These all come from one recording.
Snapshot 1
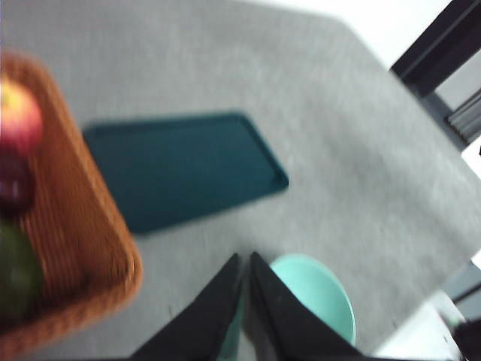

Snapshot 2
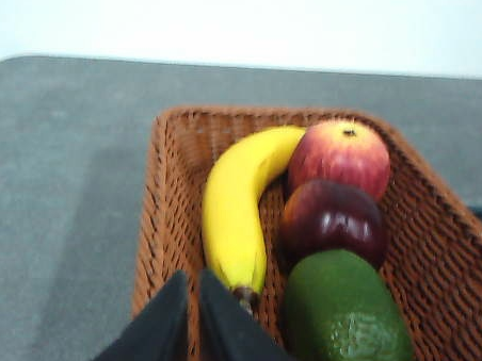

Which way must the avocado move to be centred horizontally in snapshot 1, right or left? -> Right.
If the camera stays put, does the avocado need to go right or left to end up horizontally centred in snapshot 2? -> Left.
